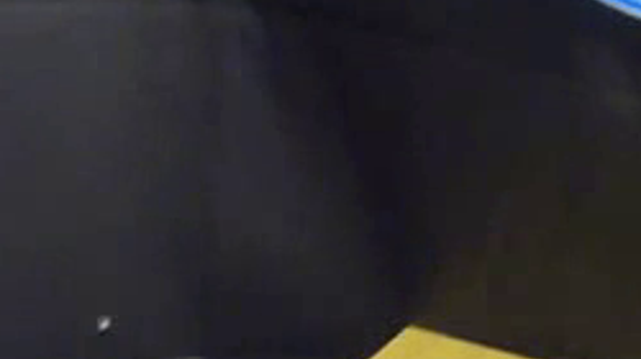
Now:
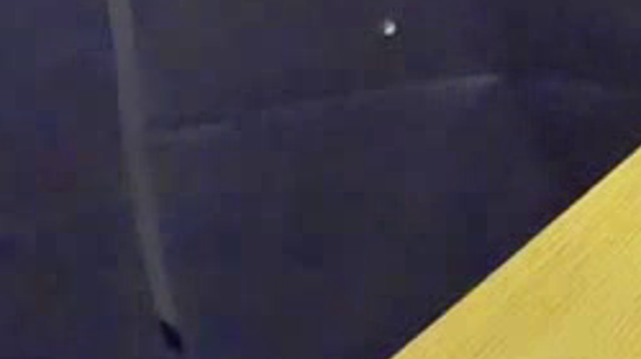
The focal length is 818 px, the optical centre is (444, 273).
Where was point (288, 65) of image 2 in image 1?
[21, 349]
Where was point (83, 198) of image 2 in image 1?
out of view
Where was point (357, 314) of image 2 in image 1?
out of view
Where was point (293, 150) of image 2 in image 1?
out of view
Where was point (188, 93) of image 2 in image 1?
out of view
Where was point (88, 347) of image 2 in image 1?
out of view
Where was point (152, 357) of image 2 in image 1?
out of view
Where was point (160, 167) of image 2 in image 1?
out of view
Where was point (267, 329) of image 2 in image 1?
out of view
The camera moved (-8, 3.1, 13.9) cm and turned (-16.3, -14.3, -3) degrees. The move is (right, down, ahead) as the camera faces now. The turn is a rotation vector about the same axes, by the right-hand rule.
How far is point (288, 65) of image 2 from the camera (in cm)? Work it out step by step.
In image 1: (21, 349)
Lens distortion: too large to triangulate
Estimated depth ≈ 52.1 cm
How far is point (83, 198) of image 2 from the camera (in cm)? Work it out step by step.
In image 1: out of view, so can't triangulate
Estimated depth ≈ 48.8 cm
